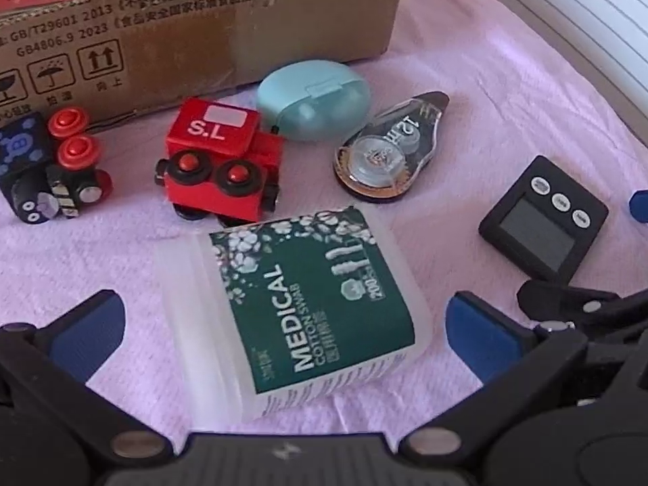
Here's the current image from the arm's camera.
Q1. Taking x to grow rightward, would the offset dx = x_object - x_centre for the red toy train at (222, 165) be negative or positive?
A1. negative

Q2. To push the red toy train out of the shot without it ever being centred, should the camera turn left or right?
A2. right

